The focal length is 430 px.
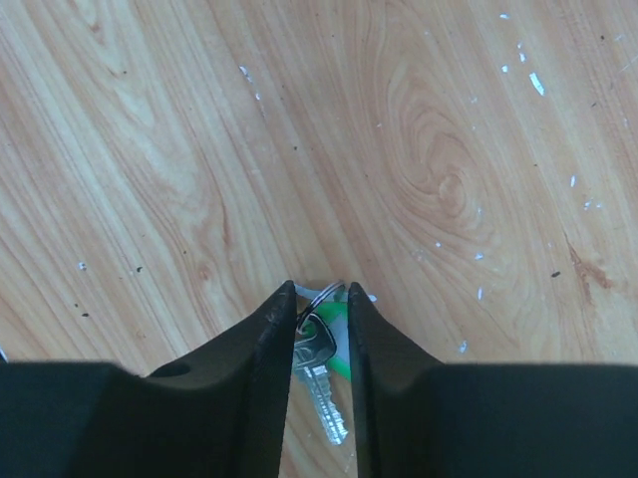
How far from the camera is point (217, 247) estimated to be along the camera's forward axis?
0.151 m

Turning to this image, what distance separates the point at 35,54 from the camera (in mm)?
142

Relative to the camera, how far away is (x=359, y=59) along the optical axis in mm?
147

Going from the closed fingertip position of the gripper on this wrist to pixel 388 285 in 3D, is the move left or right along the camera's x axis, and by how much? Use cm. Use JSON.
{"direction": "right", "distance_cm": 2.5}

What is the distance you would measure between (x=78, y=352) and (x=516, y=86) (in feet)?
0.596

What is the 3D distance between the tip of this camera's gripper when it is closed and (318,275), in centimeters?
0.7

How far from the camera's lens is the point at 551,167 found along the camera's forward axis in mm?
154

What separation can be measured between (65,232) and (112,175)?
0.025m

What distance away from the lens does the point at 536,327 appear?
0.160 meters

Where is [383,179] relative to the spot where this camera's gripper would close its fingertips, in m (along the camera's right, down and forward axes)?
(0.022, -0.040, 0.002)

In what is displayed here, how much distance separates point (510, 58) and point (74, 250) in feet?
0.547

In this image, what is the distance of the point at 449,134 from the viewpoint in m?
0.151

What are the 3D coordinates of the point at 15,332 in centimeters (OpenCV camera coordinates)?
(-10.4, 3.2, 15.1)

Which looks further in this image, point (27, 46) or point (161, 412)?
point (27, 46)

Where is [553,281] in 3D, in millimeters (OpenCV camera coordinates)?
(89, 16, 159)

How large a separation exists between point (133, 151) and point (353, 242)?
8.1cm

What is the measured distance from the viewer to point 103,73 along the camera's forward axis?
0.470 ft

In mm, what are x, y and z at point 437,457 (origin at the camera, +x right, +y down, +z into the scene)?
(9, 16, 31)

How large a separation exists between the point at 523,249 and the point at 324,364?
0.086 meters

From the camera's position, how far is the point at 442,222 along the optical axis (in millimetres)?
154

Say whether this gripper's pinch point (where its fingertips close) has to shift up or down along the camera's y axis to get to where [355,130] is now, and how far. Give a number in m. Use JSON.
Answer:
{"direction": "up", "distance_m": 0.056}

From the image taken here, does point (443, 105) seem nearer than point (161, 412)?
No

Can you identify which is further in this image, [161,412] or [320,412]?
[320,412]

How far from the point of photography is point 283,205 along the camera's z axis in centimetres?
15.1

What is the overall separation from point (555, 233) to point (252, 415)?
13.5 centimetres
